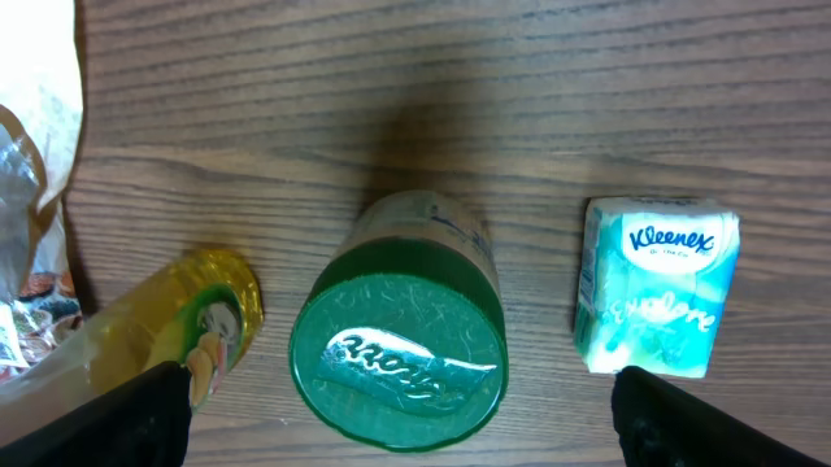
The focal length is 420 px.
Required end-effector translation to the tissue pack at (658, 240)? That's 94 mm to the right, 1 mm up and 74 mm forward.
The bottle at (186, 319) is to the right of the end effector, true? No
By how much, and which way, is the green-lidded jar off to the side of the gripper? Roughly 3 mm to the left for the green-lidded jar.
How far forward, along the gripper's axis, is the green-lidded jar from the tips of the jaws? Estimated 17 mm.
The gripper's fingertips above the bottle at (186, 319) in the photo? No.
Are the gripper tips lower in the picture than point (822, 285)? Yes.
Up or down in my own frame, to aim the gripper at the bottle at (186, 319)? For pointing at the bottle at (186, 319), the required vertical shift in gripper coordinates is down.
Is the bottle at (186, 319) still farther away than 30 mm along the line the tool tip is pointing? Yes
